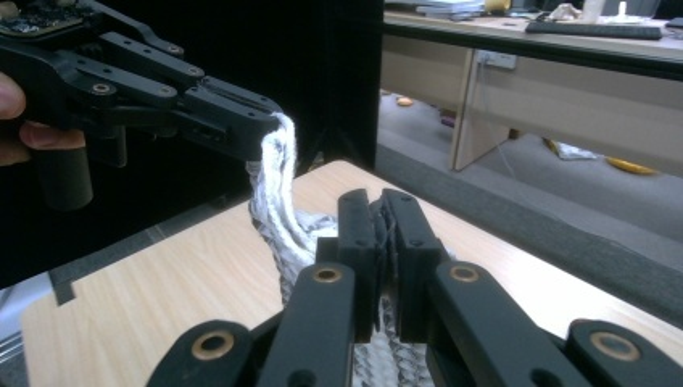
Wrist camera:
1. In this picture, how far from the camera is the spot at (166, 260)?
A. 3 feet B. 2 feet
B.
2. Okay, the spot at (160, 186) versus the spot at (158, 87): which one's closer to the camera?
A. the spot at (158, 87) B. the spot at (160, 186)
A.
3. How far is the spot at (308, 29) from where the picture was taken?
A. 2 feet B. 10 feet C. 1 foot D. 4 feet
D.
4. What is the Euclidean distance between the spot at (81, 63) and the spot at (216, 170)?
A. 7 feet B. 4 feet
B.
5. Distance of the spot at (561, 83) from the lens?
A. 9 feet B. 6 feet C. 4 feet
C.
